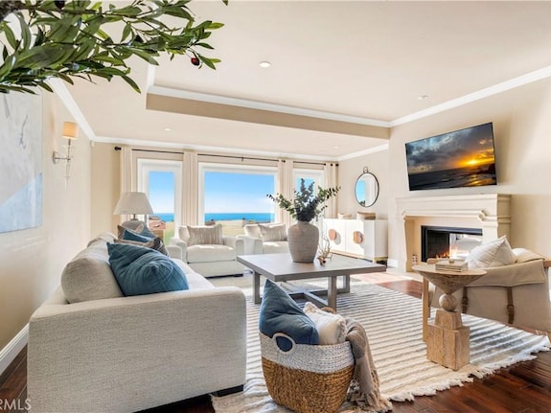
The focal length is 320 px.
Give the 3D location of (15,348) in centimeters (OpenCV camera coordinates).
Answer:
(-184, 100, 222)

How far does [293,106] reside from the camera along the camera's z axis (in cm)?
474

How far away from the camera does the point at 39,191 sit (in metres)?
2.66

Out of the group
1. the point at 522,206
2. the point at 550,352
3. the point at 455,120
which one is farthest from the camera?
the point at 455,120

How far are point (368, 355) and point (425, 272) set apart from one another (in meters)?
0.74

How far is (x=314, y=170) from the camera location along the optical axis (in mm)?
7645

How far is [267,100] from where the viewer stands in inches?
175

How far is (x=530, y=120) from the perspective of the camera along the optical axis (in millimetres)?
3671

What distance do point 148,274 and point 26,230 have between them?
4.93 ft

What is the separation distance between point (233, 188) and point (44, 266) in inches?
173

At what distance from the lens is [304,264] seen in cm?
319

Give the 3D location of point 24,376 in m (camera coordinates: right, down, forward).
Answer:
(-1.56, 1.05, 1.96)

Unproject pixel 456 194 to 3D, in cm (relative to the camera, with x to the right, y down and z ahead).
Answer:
(250, -17, 441)

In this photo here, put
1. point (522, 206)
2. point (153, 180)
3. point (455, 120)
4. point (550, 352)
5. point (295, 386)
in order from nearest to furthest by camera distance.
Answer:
point (295, 386)
point (550, 352)
point (522, 206)
point (455, 120)
point (153, 180)

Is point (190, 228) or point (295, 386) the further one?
point (190, 228)

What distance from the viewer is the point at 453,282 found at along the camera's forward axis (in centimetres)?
205

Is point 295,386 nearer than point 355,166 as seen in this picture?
Yes

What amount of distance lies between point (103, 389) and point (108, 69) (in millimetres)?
1433

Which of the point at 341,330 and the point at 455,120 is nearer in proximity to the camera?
the point at 341,330

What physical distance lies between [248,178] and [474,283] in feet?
17.6

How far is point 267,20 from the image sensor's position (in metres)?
2.58

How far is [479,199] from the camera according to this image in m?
3.91

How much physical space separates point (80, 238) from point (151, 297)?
13.4ft
